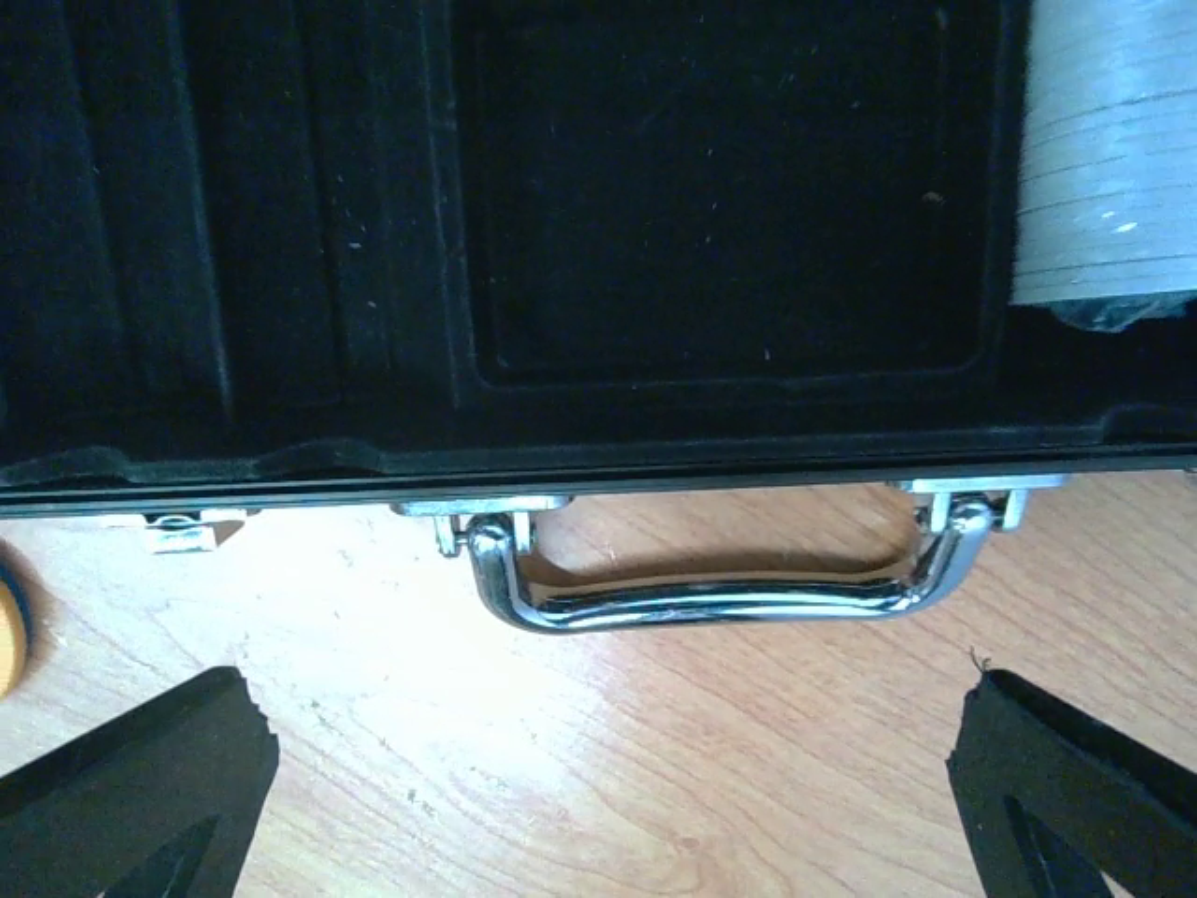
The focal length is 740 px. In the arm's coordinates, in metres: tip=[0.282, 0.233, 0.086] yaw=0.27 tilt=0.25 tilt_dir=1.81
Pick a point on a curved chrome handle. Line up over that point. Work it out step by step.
Curved chrome handle: at (730, 597)
Going straight down, the gripper lands at: (607, 530)
Error right in the image ≈ 0.028 m
Error up in the image ≈ -0.013 m
Image right, in the arm's axes = (cos(yaw), sin(yaw)) = (cos(0.27), sin(0.27)) = (0.964, 0.267)
Image up, in the arm's axes = (-sin(yaw), cos(yaw)) = (-0.267, 0.964)
Move = error right · image right + error up · image up = 0.028 · (0.964, 0.267) + (-0.013) · (-0.267, 0.964) = (0.030, -0.005) m
Target = tip + move = (0.282, 0.233) + (0.030, -0.005) = (0.312, 0.228) m
Length of the move = √(0.030² + (-0.005)²) = 0.030 m
Lined up to begin with (within 0.02 m)? 0.030 ≥ 0.02, so no
